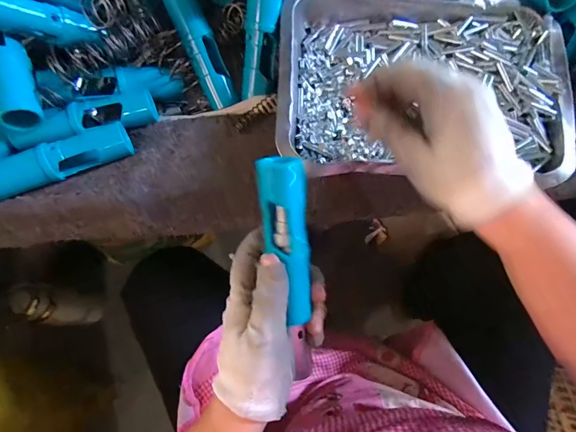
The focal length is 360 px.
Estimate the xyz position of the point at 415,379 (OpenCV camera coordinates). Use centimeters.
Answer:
(16.7, 21.4, 45.3)

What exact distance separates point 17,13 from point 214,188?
0.198 metres

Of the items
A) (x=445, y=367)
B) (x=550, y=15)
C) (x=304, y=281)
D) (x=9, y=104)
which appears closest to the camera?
(x=304, y=281)

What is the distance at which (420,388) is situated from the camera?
439mm

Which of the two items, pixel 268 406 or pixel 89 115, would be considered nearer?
pixel 268 406

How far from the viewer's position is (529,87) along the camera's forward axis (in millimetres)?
319

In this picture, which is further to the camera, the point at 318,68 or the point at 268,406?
the point at 318,68

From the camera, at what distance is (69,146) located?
306mm

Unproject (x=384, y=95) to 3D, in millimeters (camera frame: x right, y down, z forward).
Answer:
(61, -75, 232)

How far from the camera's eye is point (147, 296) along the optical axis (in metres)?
0.467

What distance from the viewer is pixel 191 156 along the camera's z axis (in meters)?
0.328

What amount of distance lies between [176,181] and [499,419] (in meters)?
0.435

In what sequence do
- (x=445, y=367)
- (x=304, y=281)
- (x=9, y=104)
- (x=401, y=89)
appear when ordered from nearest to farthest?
(x=401, y=89)
(x=304, y=281)
(x=9, y=104)
(x=445, y=367)

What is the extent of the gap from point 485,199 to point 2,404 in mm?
789

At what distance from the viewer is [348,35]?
0.349 m

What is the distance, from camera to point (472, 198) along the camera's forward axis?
21.7cm

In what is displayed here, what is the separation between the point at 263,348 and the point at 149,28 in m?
0.309

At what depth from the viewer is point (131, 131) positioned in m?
0.341

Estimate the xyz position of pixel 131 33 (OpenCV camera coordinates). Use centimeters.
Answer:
(-14.5, -16.8, 35.1)

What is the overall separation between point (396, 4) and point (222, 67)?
0.573 feet

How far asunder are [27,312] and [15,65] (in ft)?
1.772

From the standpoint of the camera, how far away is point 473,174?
209 mm

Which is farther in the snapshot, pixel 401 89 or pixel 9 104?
pixel 9 104
